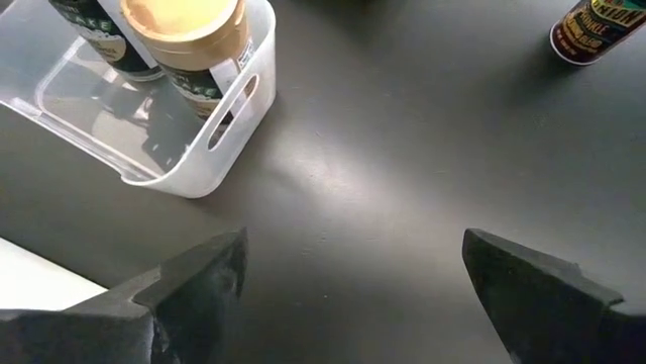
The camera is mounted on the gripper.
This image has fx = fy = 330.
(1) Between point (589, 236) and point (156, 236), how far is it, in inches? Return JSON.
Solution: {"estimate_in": 13.6}
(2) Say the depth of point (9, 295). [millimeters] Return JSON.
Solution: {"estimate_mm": 239}
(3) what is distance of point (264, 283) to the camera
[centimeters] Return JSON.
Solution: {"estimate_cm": 24.8}
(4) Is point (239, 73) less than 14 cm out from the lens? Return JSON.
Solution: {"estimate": false}
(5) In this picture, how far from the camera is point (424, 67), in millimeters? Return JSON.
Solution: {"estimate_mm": 296}
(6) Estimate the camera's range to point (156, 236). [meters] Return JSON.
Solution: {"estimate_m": 0.254}
